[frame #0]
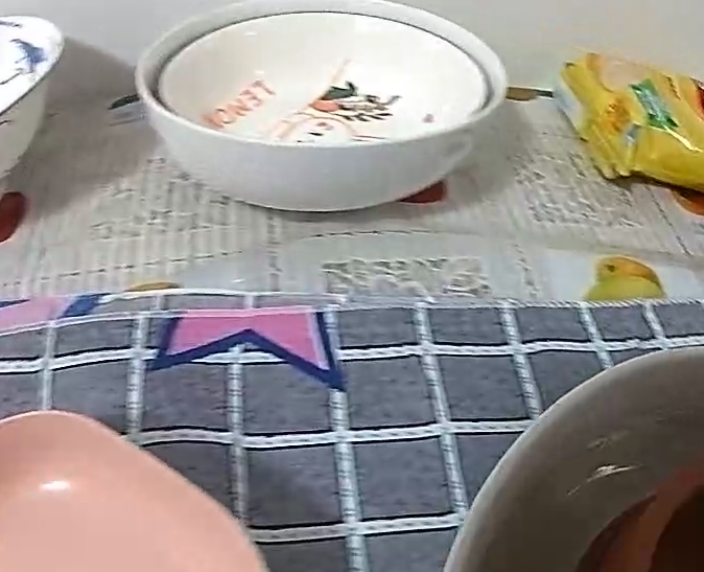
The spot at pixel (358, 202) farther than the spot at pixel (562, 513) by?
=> My estimate is 21.1 cm.
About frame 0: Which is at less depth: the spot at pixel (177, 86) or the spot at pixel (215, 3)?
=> That would be the spot at pixel (177, 86).
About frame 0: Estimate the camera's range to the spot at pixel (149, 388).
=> The camera is 25.3 cm from the spot at pixel (149, 388).
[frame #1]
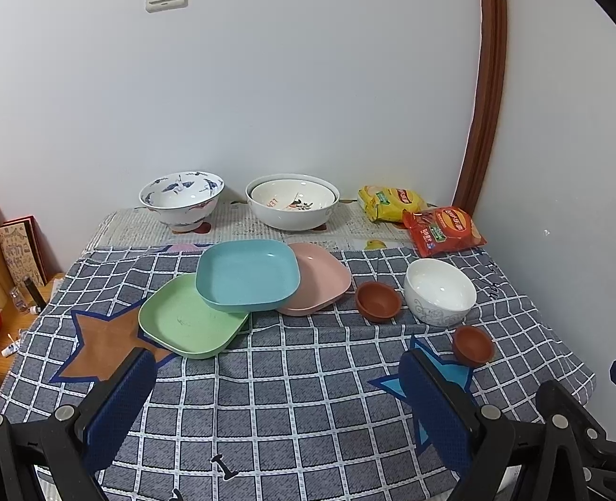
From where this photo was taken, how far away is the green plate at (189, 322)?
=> That's 37.5 cm.
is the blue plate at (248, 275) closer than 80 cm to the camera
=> yes
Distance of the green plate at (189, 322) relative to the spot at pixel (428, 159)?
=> Around 72.3 cm, point to point.
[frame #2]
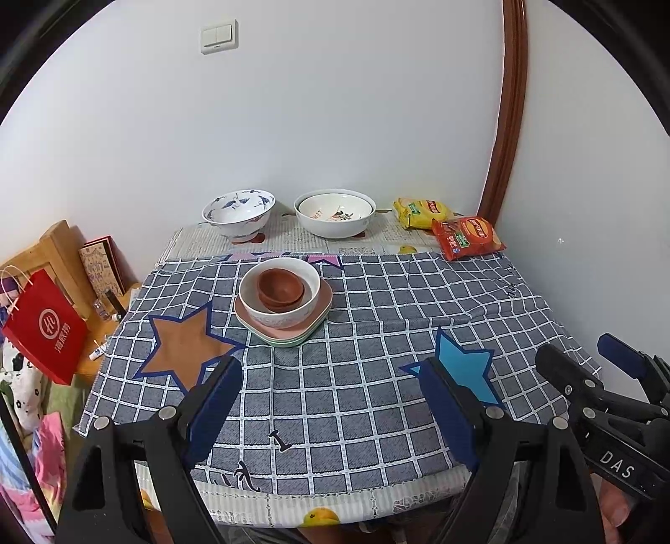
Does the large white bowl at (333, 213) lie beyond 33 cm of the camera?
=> yes
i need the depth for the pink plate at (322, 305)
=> 39.3 cm, roughly.
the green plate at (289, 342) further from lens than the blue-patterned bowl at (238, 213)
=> no
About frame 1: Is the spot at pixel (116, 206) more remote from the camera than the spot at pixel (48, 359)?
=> yes
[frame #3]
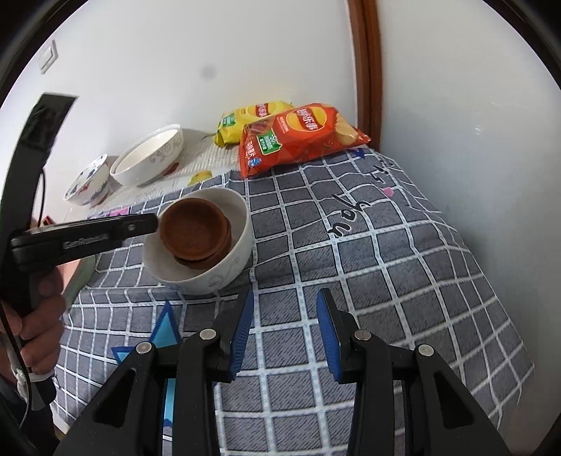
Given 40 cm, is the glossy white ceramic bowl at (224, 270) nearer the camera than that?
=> yes
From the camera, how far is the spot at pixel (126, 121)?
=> 40.2 cm.
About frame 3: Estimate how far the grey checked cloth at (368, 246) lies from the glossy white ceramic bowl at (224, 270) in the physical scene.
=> It's about 14.2 cm.
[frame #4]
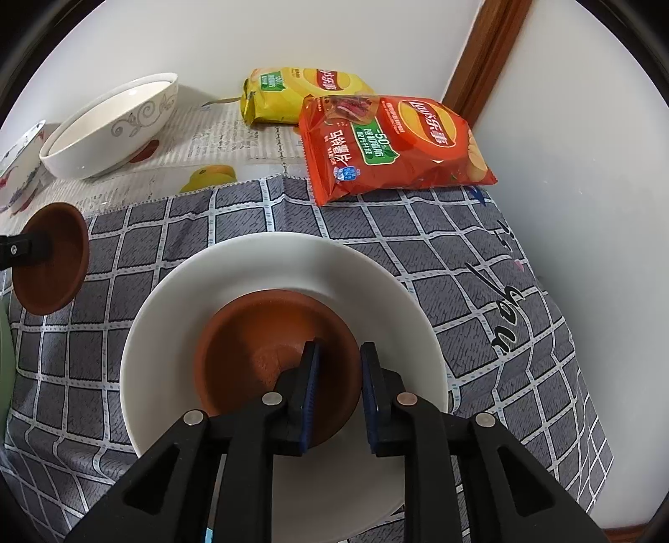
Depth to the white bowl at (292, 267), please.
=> 11.3 cm or so.
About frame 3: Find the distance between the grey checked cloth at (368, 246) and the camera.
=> Roughly 21.0 cm from the viewpoint.
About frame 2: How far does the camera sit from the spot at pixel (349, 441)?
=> Somewhere near 28.1 cm.
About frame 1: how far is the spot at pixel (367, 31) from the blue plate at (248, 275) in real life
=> 60.4 cm
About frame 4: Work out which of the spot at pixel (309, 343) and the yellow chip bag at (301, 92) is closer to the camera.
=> It's the spot at pixel (309, 343).
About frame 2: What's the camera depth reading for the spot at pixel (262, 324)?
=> It's 36.6 cm away.
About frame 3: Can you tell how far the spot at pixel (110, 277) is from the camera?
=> It's roughly 25.2 cm from the lens.
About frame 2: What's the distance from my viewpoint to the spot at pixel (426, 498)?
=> That's 22.5 cm.
